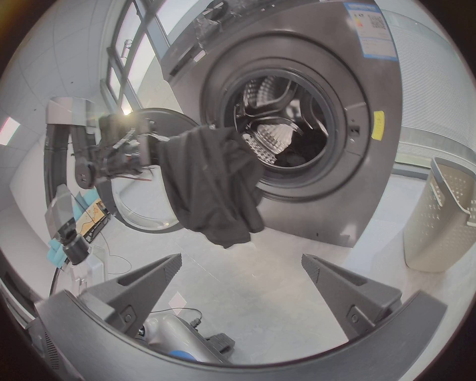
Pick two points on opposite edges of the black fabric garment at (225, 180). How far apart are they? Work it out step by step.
True span ≈ 18.6 cm
Opposite edges: (170, 204), (262, 165)
Span in the image = √((262 - 170)² + (204 - 165)²) = 100 px
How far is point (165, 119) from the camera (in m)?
0.309
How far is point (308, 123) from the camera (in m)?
0.448
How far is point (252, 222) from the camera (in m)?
0.265
